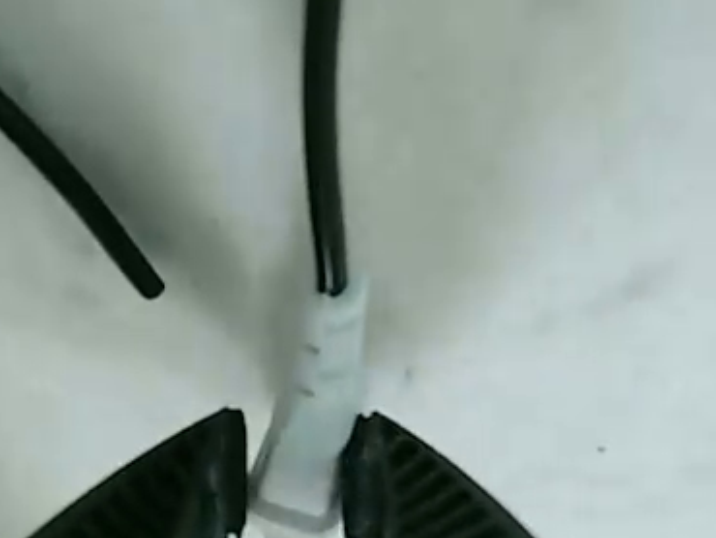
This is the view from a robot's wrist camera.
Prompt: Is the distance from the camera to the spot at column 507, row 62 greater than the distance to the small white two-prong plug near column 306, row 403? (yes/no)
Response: no

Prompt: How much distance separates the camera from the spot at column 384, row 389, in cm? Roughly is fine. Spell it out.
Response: thirteen centimetres

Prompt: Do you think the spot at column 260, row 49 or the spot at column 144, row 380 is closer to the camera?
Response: the spot at column 260, row 49

